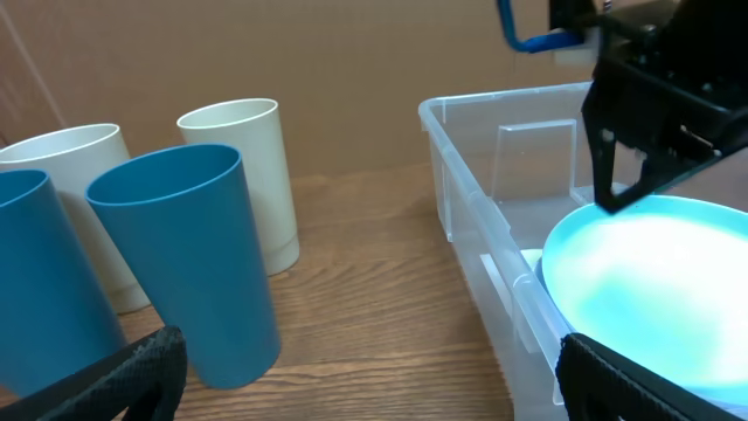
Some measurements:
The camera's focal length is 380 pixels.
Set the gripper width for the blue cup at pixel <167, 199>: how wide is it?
8cm
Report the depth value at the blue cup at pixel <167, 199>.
20cm
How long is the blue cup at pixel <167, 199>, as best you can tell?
18cm
